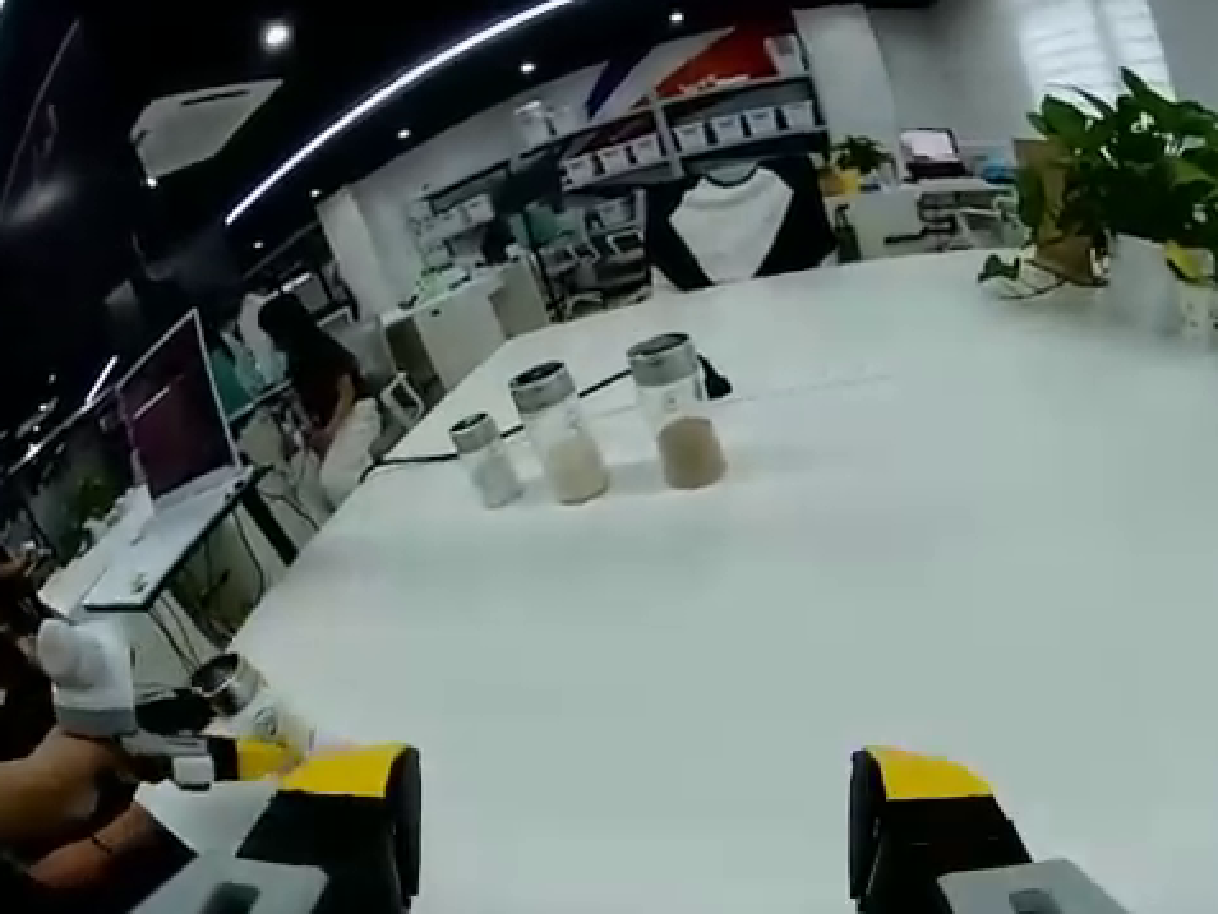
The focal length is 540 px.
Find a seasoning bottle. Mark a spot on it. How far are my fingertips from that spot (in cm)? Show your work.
Where the fingertips would meet: pixel (679, 732), depth ≈ 12.8 cm
Seasoning bottle: pixel (547, 399), depth ≈ 43.9 cm
Forward = object depth − fingertip depth = 43.9 − 12.8 = 31.1 cm
Right of the fingertips ≈ -8.4 cm
Down from the fingertips ≈ -15.1 cm
Straight-line distance = √(forward² + right² + down²) = √(31.1² + (-8.4)² + (-15.1)²) = 35.6 cm
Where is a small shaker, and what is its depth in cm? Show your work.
Location: (478, 445)
Edges: (466, 417), (508, 501)
Size in the image = √((508 − 466)² + (501 − 417)²) = 94 px
Real size ≈ 9.5 cm
Distance = focal length × real size ÷ size in the image = 540 × 9.5 ÷ 94 = 54.6 cm
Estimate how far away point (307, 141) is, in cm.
318.6
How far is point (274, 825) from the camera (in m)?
0.067
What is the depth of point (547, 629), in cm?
36.7
